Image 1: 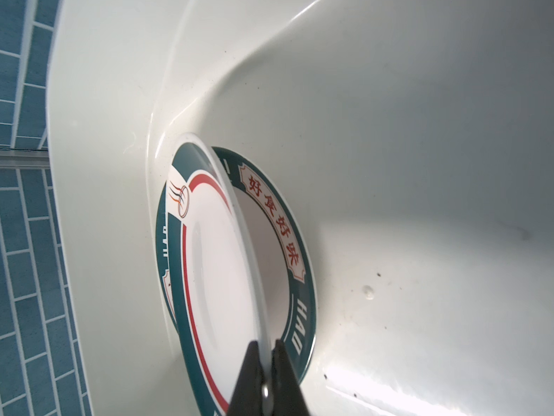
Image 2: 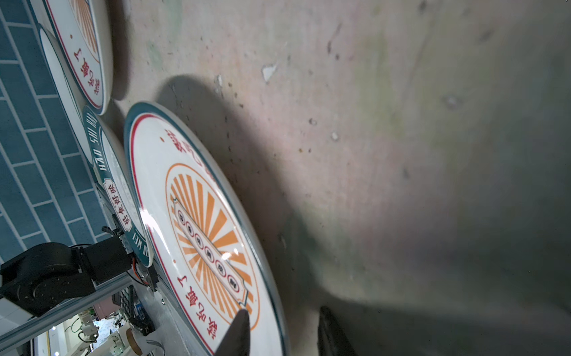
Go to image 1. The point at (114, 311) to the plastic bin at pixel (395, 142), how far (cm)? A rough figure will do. 26 centimeters
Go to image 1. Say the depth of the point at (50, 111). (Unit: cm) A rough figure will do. 17 centimeters
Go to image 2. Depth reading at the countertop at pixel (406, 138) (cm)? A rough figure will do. 5 centimeters
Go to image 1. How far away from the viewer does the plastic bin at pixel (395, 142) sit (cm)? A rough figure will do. 11 centimeters
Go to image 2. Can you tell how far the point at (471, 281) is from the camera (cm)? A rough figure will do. 5 centimeters
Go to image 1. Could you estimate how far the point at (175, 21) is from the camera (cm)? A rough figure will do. 14 centimeters
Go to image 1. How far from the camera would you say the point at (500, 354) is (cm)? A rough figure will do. 9 centimeters
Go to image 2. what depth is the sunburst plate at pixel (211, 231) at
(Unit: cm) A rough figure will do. 13 centimeters
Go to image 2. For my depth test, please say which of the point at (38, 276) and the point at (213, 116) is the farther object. the point at (38, 276)
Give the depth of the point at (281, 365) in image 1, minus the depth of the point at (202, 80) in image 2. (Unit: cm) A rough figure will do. -3 centimeters
